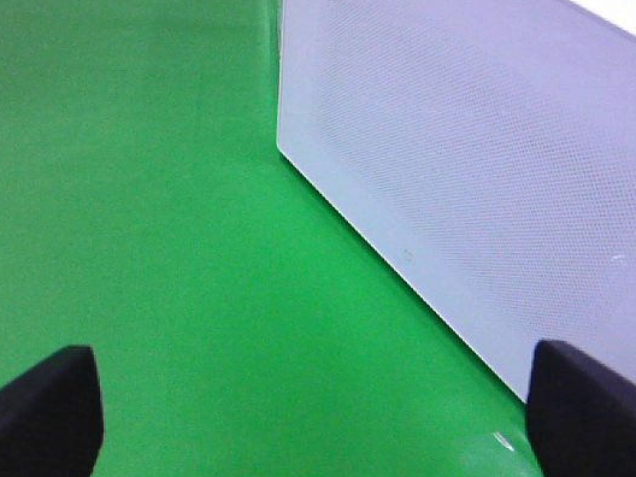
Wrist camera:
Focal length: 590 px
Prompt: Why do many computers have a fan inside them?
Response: The fan moves air through the computer to carry heat away from its parts.

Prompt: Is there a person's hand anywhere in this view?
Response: No, none is visible.

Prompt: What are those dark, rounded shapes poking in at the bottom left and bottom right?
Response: The tips of the gripper's fingers

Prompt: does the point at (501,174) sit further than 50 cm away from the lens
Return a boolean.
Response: False

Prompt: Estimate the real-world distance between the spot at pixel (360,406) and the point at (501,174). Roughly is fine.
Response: 17 cm

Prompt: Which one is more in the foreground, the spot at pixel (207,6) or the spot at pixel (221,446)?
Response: The spot at pixel (221,446)

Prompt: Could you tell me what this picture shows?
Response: A pale, finely dotted panel with straight edges stands out against a plain green surface, with two dark gripper tips at the lower corners.

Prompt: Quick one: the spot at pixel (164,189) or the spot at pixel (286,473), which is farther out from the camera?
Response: The spot at pixel (164,189)

